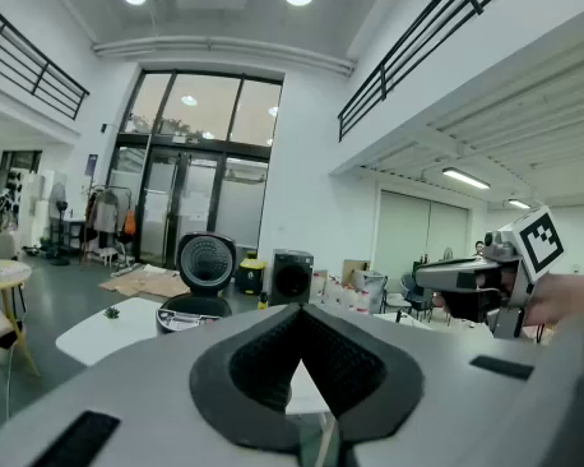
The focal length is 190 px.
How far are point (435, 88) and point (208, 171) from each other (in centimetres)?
374.4

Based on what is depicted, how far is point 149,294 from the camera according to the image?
96.22 inches

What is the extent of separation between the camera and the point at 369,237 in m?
3.787

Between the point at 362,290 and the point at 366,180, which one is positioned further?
the point at 366,180

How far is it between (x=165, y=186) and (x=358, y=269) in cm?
419.8

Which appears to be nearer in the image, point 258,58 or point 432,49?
point 432,49

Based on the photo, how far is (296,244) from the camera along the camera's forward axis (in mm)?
3553

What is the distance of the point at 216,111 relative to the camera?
340.7cm

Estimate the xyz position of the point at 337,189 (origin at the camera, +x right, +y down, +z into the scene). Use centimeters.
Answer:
(88.5, -85.4, 362.6)

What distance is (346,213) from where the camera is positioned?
3.681 m

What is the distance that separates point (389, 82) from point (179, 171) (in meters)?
3.919

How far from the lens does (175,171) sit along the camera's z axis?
3390 mm

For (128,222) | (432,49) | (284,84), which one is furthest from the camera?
(284,84)

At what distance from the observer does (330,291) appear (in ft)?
10.389

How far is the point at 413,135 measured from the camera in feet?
5.673

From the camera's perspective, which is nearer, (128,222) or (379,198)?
(128,222)

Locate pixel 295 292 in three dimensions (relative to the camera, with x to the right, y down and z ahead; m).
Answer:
(0.044, 0.895, 2.874)

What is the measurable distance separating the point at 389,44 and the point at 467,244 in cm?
532.1

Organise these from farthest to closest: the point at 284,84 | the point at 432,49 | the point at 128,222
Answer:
the point at 284,84 > the point at 128,222 > the point at 432,49

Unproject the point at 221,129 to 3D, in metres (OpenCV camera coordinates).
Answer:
(-1.465, -2.083, 3.458)

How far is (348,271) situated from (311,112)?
3295 millimetres

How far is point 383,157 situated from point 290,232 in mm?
2137

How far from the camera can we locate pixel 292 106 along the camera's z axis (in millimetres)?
3396
